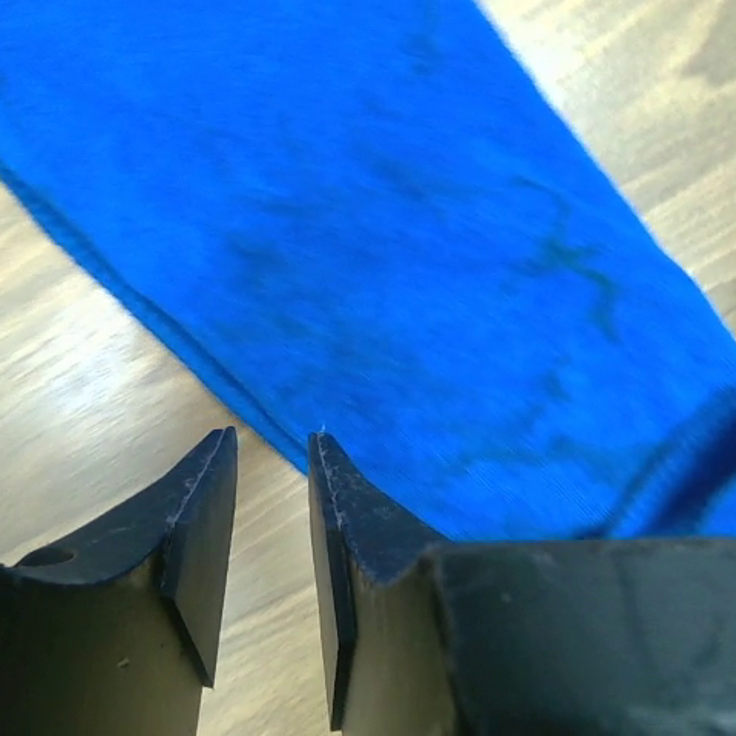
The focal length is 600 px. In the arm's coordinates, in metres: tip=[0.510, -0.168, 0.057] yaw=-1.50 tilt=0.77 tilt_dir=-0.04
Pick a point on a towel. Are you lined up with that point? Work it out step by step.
Towel: at (413, 201)
Going straight down, the gripper lands at: (264, 416)
Error right in the picture ~ 0.045 m
Error up in the picture ~ 0.064 m
Picture right, in the arm's axes = (cos(yaw), sin(yaw)) = (cos(-1.50), sin(-1.50)) = (0.071, -0.997)
Picture up, in the arm's axes = (-sin(yaw), cos(yaw)) = (0.997, 0.071)
Move = error right * picture right + error up * picture up = 0.045 * (0.071, -0.997) + 0.064 * (0.997, 0.071) = (0.067, -0.040) m
New position = tip + move = (0.510, -0.168) + (0.067, -0.040) = (0.577, -0.208) m
Distance to move = sqrt(0.067**2 + (-0.040)**2) = 0.078 m
Lined up (within 0.02 m)? 0.078 >= 0.02, so no
